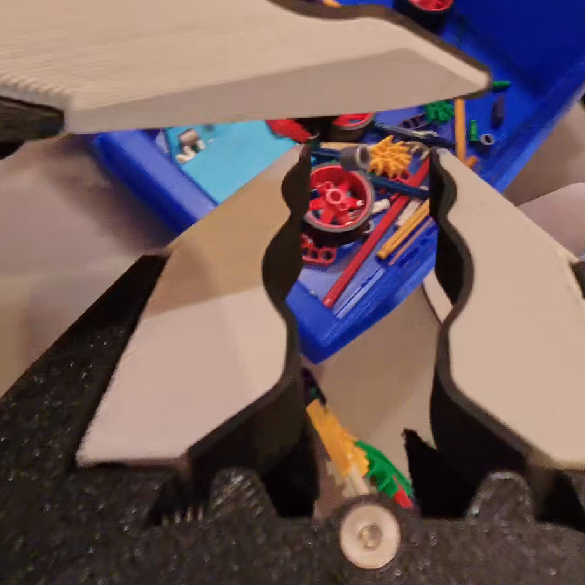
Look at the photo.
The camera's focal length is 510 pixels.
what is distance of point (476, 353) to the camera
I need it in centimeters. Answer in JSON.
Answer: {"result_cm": 7.5}
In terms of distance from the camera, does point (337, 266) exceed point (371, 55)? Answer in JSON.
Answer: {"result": true}
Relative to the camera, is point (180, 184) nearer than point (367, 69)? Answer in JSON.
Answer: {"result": false}
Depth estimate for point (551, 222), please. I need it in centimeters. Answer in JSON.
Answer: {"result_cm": 31.1}
